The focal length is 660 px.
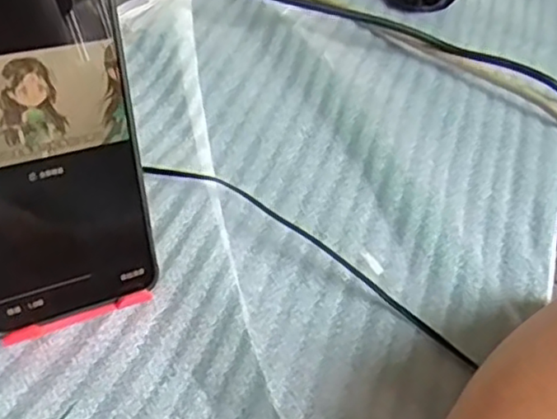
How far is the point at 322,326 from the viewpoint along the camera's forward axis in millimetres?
326

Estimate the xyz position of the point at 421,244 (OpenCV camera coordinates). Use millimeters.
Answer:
(80, 20, 371)

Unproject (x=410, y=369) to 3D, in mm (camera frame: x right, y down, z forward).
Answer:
(64, 77, 318)

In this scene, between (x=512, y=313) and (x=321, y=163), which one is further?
(x=321, y=163)

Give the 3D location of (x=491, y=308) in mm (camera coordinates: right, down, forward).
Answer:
(113, 53, 352)

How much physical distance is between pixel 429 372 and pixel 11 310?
195mm

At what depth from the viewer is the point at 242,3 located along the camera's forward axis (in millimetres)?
493

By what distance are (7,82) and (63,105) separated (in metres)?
0.022

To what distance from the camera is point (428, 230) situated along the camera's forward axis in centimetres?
37.5

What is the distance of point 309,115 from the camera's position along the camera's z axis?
0.430 metres

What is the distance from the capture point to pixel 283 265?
347 millimetres

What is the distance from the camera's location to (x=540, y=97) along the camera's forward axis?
1.586 feet

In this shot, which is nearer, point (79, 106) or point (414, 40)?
point (79, 106)

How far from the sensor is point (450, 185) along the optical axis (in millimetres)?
407

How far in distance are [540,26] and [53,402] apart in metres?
0.483

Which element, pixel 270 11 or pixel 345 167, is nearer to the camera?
pixel 345 167

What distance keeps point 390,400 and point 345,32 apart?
29.6cm

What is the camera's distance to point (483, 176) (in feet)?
1.394

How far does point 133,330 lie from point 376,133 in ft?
0.661

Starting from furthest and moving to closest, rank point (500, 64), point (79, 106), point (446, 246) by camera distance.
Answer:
point (500, 64) → point (446, 246) → point (79, 106)

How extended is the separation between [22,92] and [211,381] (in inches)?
5.75

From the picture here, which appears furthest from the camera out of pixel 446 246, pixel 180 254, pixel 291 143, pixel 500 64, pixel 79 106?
pixel 500 64

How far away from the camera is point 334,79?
0.448 m
